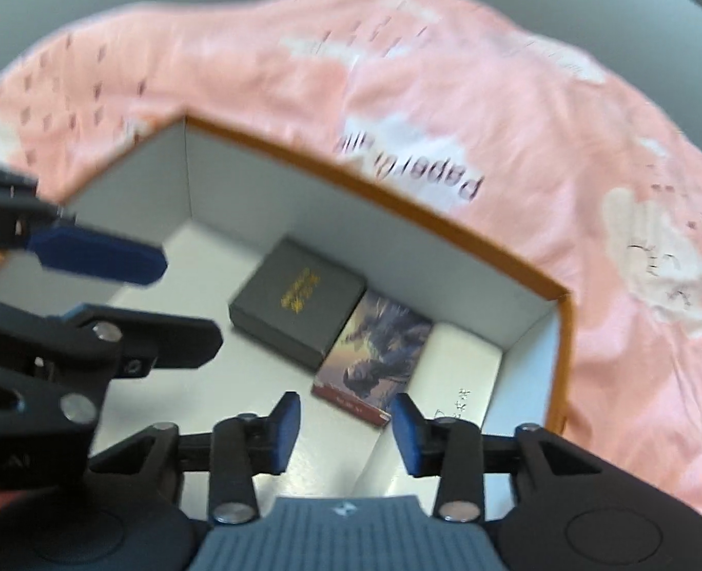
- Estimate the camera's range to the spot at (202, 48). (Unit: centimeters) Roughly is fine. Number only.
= 36
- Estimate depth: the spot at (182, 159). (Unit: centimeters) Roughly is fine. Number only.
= 24
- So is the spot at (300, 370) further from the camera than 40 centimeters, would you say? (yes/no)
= No.
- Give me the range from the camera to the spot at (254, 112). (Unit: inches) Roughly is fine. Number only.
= 13
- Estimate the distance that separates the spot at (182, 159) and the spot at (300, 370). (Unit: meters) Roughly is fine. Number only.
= 0.17
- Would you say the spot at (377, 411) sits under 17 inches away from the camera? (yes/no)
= Yes.
